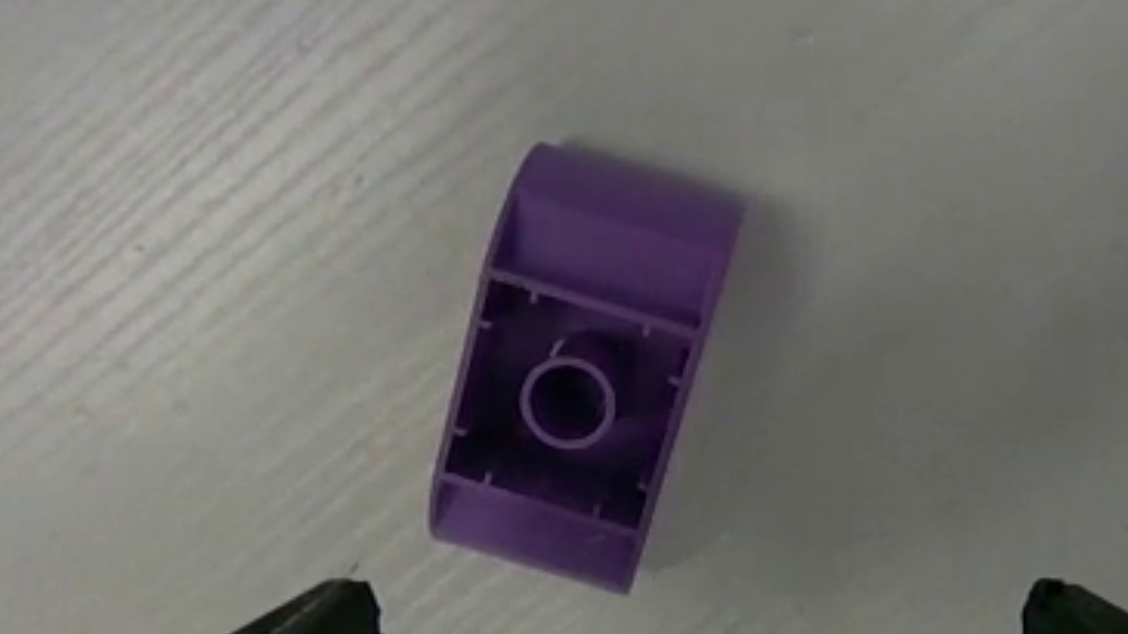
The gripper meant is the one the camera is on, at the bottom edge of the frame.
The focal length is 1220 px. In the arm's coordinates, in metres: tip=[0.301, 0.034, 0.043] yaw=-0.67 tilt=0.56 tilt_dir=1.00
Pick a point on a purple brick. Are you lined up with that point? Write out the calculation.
Purple brick: at (576, 369)
Spot straight below the gripper: (717, 492)
Offset right in the picture ≈ -0.019 m
Offset up in the picture ≈ 0.023 m
Picture right, in the arm's axes = (cos(yaw), sin(yaw)) = (cos(-0.67), sin(-0.67)) = (0.784, -0.621)
Picture up, in the arm's axes = (-sin(yaw), cos(yaw)) = (0.621, 0.784)
Move = offset right × picture right + offset up × picture up = -0.019 × (0.784, -0.621) + 0.023 × (0.621, 0.784) = (-0.001, 0.030) m
Goal = tip + move = (0.301, 0.034) + (-0.001, 0.030) = (0.300, 0.064) m
Distance to move = √((-0.001)² + 0.030²) = 0.030 m
Lined up (within 0.02 m)? 0.030 ≥ 0.02, so no
